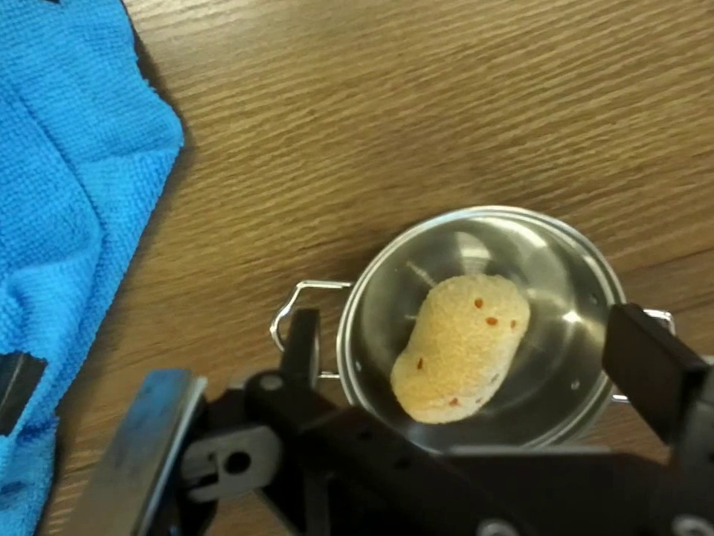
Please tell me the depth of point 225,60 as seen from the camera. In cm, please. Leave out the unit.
19.9
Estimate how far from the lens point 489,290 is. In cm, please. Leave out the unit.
18.9
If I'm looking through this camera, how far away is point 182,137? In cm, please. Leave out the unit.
20.0
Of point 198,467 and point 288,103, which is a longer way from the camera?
point 288,103
